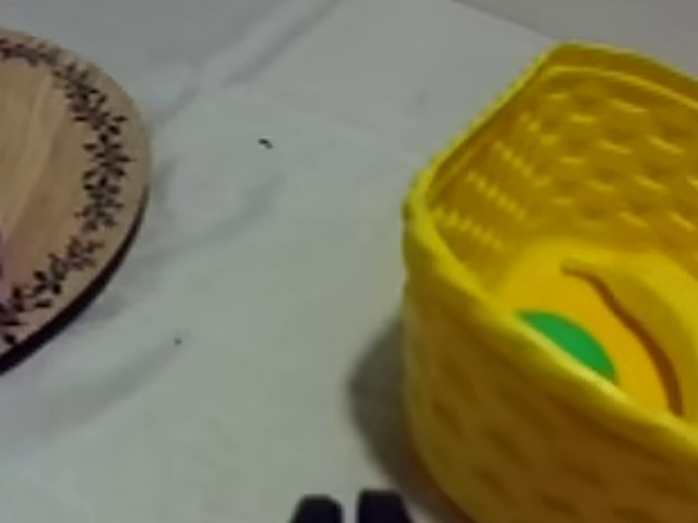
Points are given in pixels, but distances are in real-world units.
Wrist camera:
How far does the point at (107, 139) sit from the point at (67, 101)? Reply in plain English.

About 1.7 inches, straight-line.

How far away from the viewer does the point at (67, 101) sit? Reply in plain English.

I'd estimate 17.3 inches.

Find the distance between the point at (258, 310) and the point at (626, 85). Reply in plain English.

Straight line: 7.5 inches.

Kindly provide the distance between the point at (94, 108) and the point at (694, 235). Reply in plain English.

~12.1 inches

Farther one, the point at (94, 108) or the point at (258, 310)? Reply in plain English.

Probably the point at (94, 108).

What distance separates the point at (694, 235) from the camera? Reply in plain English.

Close to 16.1 inches.

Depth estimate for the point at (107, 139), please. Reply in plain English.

Roughly 16.6 inches.

